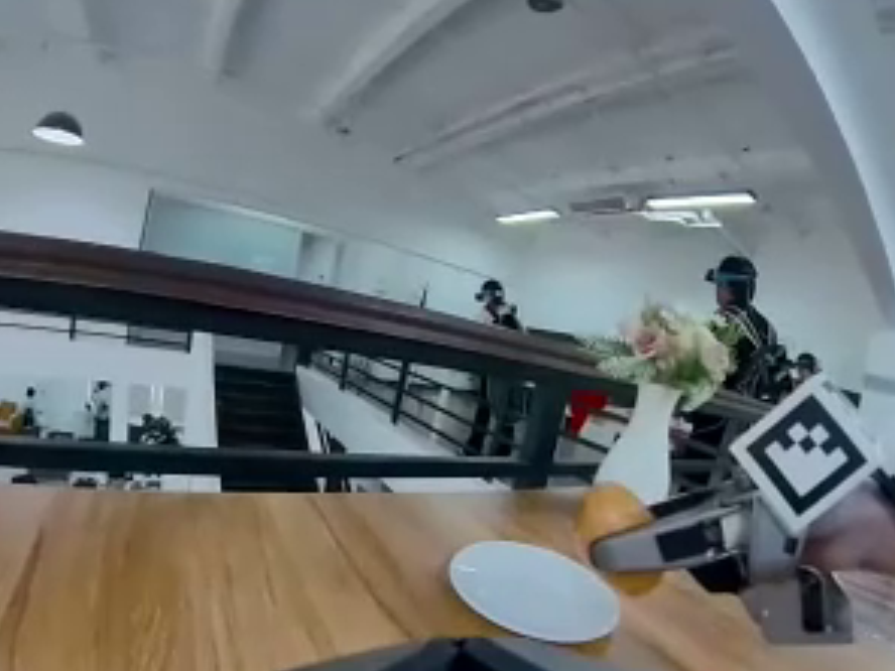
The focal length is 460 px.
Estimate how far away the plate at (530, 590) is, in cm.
40.5
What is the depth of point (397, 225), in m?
6.154
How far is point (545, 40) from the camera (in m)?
3.071
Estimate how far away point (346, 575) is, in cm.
36.3
